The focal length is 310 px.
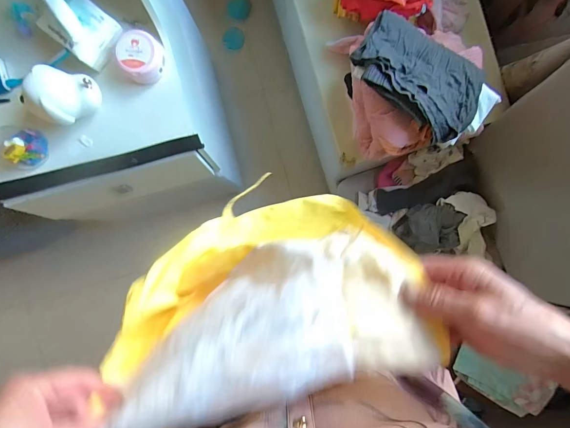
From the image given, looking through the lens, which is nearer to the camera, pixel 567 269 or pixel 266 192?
pixel 567 269

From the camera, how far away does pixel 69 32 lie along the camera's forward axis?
2.171 feet

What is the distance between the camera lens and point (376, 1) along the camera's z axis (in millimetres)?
772

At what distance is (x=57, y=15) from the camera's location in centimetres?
65.1

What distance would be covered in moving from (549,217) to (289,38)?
1.04 m

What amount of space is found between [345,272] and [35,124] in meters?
0.86

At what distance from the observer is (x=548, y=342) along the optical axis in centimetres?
19.2

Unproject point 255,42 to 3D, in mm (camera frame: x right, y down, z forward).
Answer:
(-122, -726, 1348)

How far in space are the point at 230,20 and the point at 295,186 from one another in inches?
30.11

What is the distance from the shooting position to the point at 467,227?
0.90 metres

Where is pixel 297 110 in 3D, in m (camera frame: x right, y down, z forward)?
(0.057, -0.429, 1.300)

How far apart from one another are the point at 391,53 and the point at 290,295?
2.012 ft

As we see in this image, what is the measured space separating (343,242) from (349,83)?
2.064 ft

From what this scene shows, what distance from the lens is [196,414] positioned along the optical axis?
0.24m

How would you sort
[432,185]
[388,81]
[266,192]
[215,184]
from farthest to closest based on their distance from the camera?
[215,184] > [266,192] > [432,185] > [388,81]

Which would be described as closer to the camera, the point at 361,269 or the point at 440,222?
the point at 361,269

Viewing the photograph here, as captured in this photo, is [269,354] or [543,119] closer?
[269,354]

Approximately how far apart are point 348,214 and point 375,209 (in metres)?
0.61

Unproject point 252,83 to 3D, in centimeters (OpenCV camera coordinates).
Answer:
(-13.1, -54.8, 133.1)

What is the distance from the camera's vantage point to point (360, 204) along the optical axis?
101.0 cm

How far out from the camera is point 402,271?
25.7 cm

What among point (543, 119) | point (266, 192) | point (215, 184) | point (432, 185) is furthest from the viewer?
point (215, 184)

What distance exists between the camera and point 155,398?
259 mm
